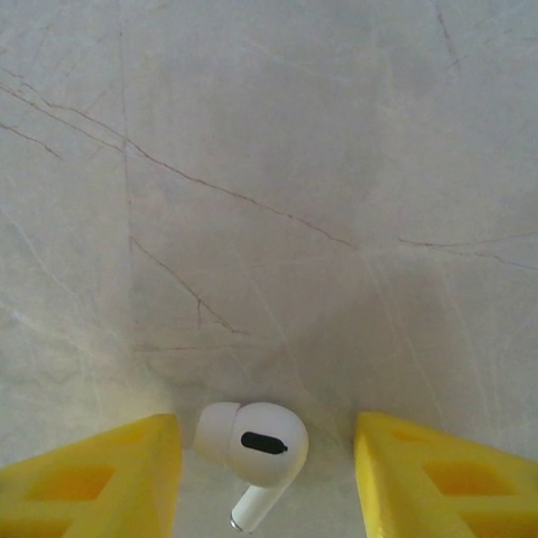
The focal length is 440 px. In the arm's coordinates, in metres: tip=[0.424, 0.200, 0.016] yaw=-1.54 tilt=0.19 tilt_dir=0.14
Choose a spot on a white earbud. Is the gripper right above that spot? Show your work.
White earbud: at (261, 443)
Where the gripper would land: (265, 436)
Error right in the image ≈ -0.001 m
Error up in the image ≈ 0.005 m
Image right, in the arm's axes = (cos(yaw), sin(yaw)) = (cos(-1.54), sin(-1.54)) = (0.031, -1.000)
Image up, in the arm's axes = (-sin(yaw), cos(yaw)) = (1.000, 0.031)
Move = error right × image right + error up × image up = -0.001 × (0.031, -1.000) + 0.005 × (1.000, 0.031) = (0.005, 0.001) m
Target = tip + move = (0.424, 0.200) + (0.005, 0.001) = (0.429, 0.201) m
Length of the move = √(0.005² + 0.001²) = 0.005 m
Lined up (within 0.02 m)? 0.005 < 0.02, so yes
